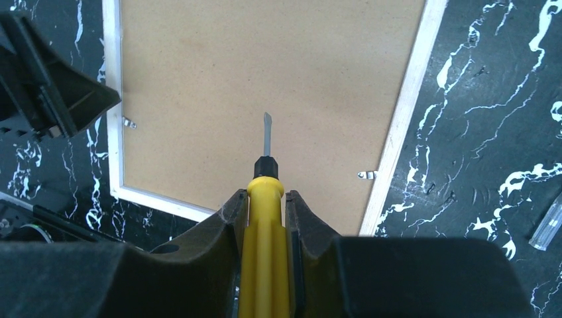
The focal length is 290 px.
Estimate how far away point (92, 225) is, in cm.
43.7
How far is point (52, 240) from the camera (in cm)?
45.1
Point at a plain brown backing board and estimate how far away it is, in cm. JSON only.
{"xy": [228, 59], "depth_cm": 29.7}
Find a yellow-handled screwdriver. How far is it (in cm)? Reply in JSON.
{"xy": [264, 278], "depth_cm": 10.4}
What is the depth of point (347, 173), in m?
0.301
